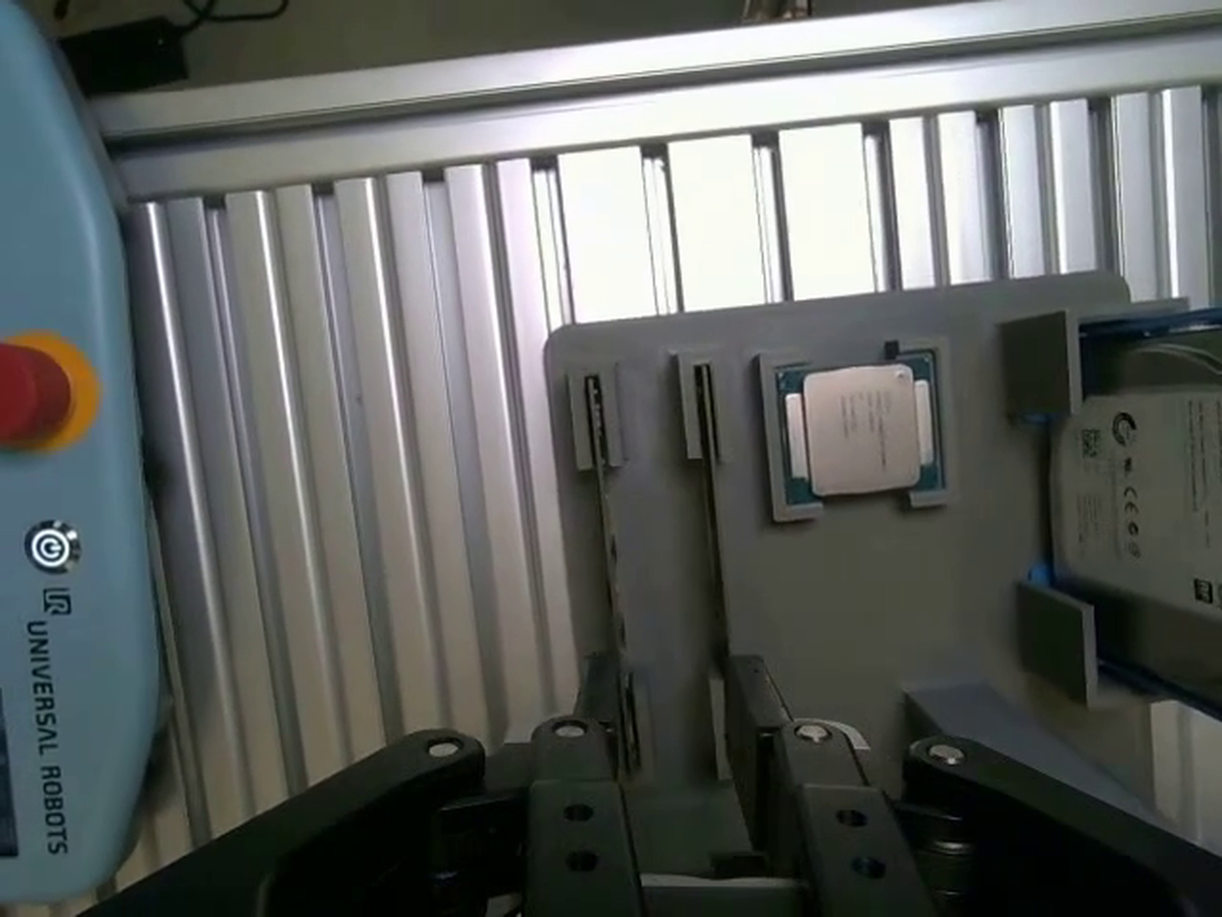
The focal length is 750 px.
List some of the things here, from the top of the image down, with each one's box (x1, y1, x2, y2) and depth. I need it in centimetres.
1. black power adapter: [59, 17, 189, 96]; 110.3 cm
2. computer processor chip: [802, 363, 922, 497]; 25.3 cm

